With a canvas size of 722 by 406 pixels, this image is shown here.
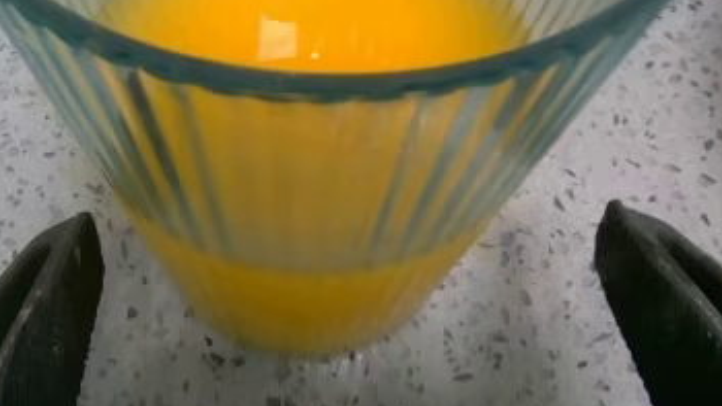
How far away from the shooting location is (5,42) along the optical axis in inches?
7.30

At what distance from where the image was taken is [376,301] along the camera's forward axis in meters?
0.112

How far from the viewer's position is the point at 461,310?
0.160 meters

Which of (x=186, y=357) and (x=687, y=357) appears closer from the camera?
(x=687, y=357)

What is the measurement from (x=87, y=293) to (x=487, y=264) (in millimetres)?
96

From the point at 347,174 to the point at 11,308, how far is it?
0.057 metres

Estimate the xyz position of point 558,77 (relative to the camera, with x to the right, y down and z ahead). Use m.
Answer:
(0.018, -0.011, 0.063)

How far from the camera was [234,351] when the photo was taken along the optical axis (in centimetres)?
15.0

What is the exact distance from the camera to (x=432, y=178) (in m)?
0.071

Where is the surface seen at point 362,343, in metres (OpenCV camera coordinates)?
(0.000, 0.031, 0.146)

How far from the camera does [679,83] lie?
0.654 feet

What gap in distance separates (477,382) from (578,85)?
9.9 centimetres

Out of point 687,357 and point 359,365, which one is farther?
point 359,365

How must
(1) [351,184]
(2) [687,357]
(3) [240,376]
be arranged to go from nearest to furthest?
(1) [351,184] < (2) [687,357] < (3) [240,376]

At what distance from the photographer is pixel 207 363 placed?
148 millimetres

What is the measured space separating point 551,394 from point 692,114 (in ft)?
0.303

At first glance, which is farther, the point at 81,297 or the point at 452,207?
the point at 81,297

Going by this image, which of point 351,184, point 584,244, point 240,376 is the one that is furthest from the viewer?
point 584,244

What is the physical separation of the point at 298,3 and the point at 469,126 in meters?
0.072

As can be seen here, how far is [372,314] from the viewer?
0.393 feet

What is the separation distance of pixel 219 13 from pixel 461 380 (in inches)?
3.72

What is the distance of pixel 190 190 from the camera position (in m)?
0.074

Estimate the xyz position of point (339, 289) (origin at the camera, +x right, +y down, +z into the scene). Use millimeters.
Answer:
(-3, 13, 101)
